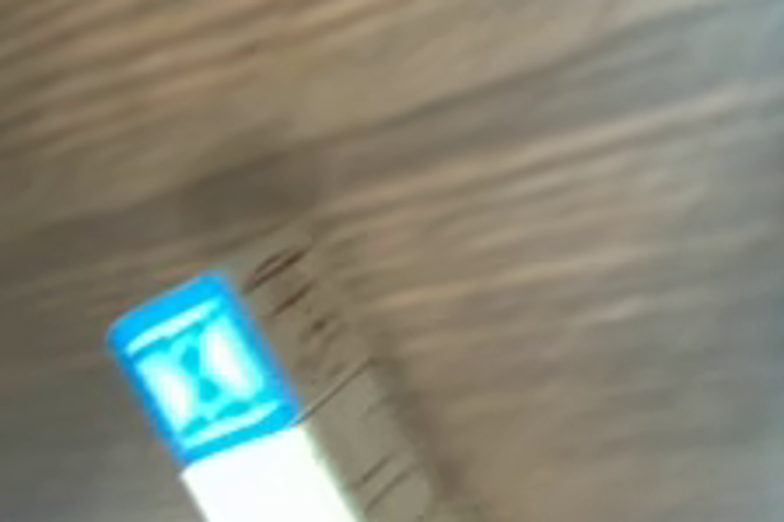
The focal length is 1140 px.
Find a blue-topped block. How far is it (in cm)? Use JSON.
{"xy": [187, 345], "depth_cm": 19.9}
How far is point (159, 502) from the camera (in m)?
0.264
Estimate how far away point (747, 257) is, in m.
0.183
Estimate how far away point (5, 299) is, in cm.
26.4
